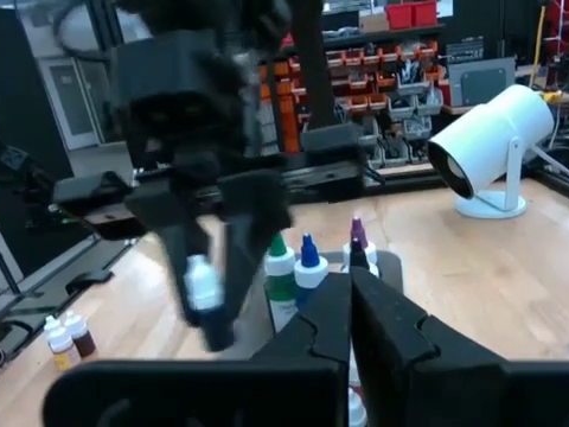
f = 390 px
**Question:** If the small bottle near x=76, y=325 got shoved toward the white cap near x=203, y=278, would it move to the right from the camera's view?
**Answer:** yes

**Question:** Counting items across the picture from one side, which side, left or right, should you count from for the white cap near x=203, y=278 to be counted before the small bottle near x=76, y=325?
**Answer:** right

